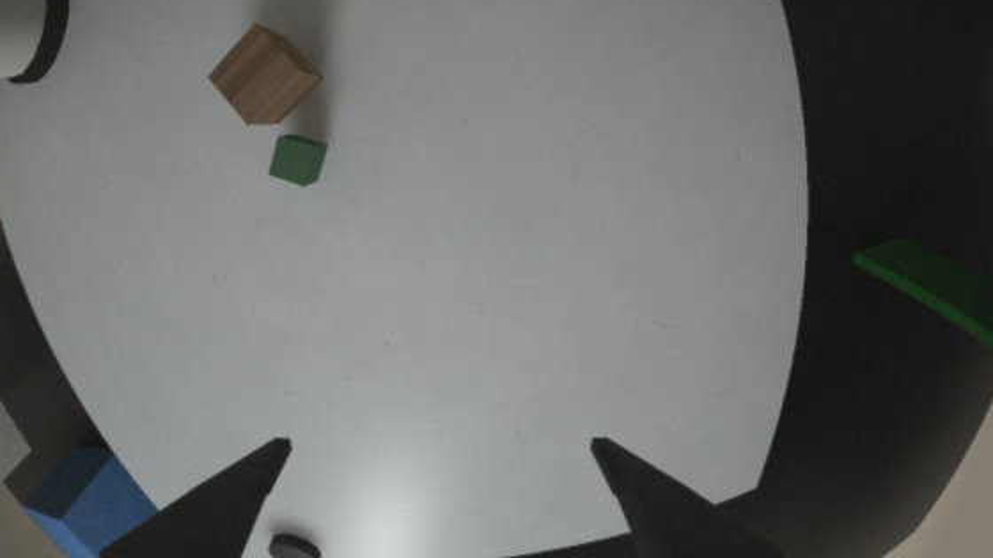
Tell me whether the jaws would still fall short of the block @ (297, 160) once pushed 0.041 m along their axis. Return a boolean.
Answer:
true
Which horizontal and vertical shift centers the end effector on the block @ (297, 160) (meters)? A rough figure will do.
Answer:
left by 0.07, then up by 0.09
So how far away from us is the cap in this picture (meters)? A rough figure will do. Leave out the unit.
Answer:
0.33
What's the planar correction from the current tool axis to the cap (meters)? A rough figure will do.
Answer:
left by 0.14, then down by 0.26
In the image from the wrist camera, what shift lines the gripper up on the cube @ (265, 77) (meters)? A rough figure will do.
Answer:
left by 0.08, then up by 0.13
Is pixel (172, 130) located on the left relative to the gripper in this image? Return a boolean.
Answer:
true
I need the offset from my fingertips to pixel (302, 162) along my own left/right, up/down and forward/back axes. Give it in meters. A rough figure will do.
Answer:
left by 0.07, then up by 0.09, then forward by 0.09
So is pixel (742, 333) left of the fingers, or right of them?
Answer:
right
